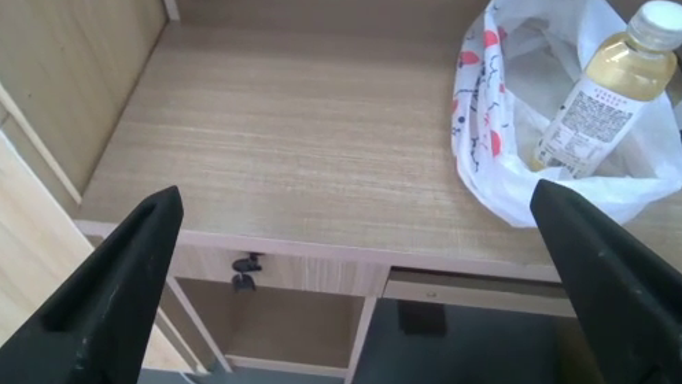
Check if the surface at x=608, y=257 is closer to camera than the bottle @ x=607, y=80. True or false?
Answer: true
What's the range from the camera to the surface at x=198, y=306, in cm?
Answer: 68 cm
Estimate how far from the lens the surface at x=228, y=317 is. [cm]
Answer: 88 cm
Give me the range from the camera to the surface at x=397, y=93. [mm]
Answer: 536 mm
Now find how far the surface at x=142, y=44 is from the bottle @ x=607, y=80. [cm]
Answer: 48 cm
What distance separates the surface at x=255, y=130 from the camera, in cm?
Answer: 49 cm
